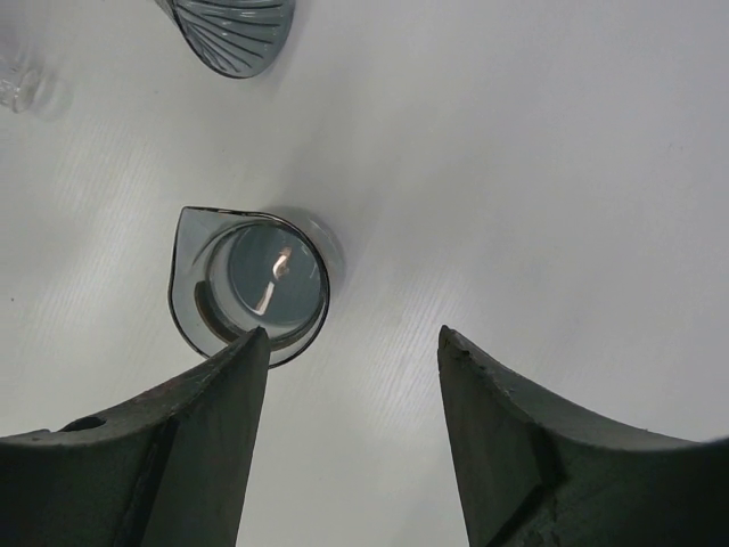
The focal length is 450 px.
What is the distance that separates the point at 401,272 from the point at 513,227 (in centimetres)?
9.0

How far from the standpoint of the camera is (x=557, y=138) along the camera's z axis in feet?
1.071

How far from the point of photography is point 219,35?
29.4 centimetres

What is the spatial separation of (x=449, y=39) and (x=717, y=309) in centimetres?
29.2

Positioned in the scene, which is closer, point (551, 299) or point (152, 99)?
point (152, 99)

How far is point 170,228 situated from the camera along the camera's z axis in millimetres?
317

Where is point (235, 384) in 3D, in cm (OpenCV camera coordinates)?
(-3.1, 2.6, 10.6)

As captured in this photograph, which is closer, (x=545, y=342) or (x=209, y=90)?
(x=209, y=90)

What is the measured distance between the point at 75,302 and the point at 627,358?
41.6 centimetres

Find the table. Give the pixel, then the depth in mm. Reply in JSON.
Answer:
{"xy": [352, 342], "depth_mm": 332}

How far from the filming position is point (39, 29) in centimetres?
30.0

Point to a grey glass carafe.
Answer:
(250,285)

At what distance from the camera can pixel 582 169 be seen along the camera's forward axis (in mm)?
330

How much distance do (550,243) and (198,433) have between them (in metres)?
0.308

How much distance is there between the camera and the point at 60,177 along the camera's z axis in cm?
31.0

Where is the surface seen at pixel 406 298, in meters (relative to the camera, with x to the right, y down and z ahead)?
(0.031, 0.015, 0.331)

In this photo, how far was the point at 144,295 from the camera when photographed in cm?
32.1

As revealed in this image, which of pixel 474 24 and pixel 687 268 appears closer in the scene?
pixel 474 24

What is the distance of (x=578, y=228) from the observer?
1.094ft
